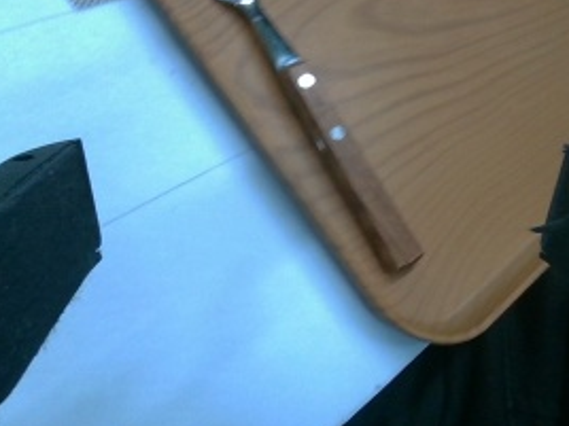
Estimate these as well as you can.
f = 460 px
(1) how long the wooden handle in real life
Give it in inches.
Solution: 4.0 inches.
